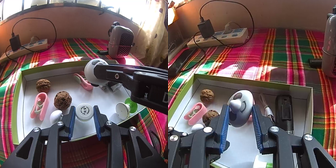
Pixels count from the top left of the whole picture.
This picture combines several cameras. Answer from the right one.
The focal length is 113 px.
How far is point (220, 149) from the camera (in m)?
0.065
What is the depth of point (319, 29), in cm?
31.6
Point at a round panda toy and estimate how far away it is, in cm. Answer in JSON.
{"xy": [240, 107], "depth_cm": 11.7}
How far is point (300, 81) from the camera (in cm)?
20.3
